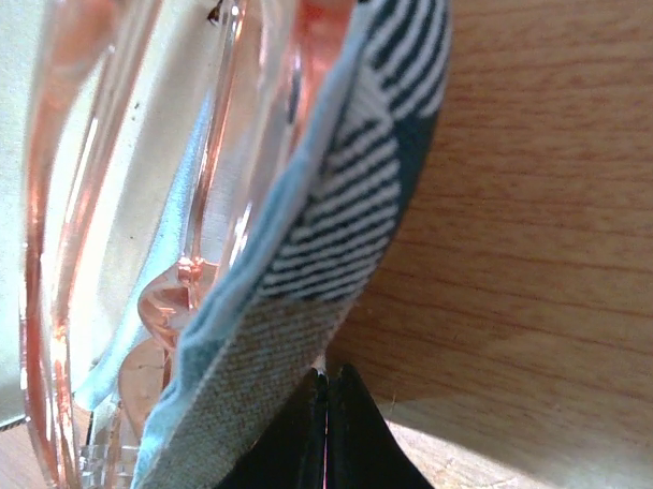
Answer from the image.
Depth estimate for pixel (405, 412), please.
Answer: 0.090 metres
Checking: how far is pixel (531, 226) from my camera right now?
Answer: 0.066 metres
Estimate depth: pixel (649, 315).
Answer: 0.061 metres
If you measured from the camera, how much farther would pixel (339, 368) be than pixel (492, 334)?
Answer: 0.021 metres
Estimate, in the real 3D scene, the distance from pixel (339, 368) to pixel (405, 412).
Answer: 0.017 metres
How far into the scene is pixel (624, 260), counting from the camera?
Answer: 0.061 metres
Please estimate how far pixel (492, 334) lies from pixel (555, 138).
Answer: 0.035 metres
